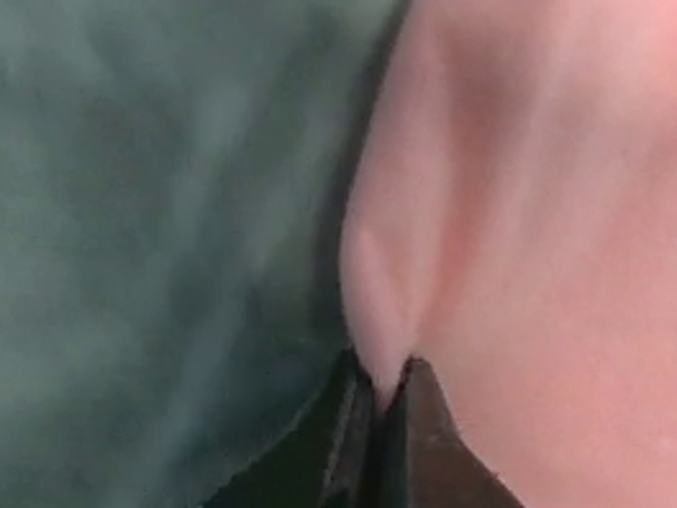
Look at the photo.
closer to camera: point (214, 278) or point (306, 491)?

point (306, 491)

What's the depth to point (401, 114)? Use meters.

0.145

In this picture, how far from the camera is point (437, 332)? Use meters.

0.152

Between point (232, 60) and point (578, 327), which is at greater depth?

point (578, 327)

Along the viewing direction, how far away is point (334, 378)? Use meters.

0.132

